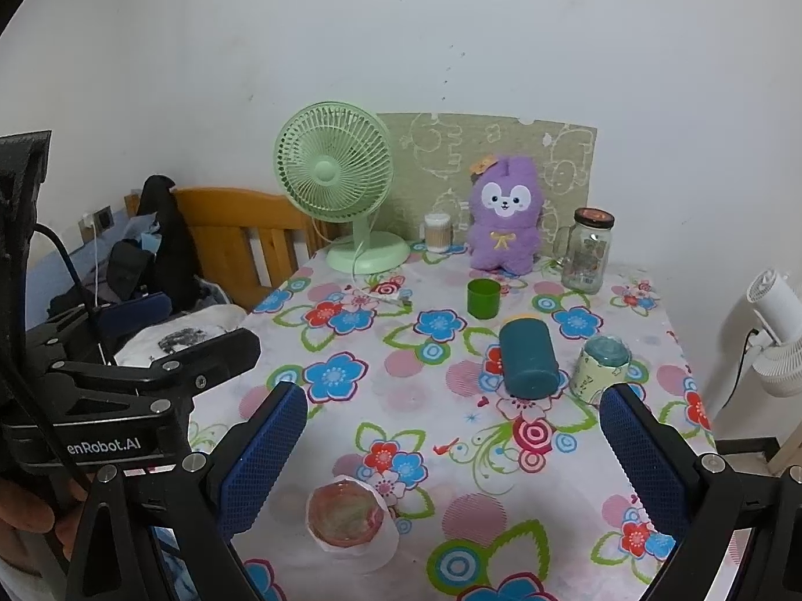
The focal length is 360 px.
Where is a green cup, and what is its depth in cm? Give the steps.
Location: (482, 290)
Edge pixels: (483, 278), (483, 319)
Size in the image = 319 - 278 = 41 px
True size ≈ 6.6 cm
Distance from the camera = focal length * true size / size in the image = 360 * 6.6 / 41 = 58.0 cm
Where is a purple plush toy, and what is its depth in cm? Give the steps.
Location: (508, 198)
Edge pixels: (471, 211), (538, 217)
Size in the image = sqrt((538 - 471)^2 + (217 - 211)^2) = 67 px
True size ≈ 12.6 cm
Distance from the camera = focal length * true size / size in the image = 360 * 12.6 / 67 = 67.7 cm
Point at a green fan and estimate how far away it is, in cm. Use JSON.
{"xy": [333, 164], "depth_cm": 52.6}
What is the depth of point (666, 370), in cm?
44.2
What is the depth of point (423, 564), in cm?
23.6
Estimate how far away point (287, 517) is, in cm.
26.2
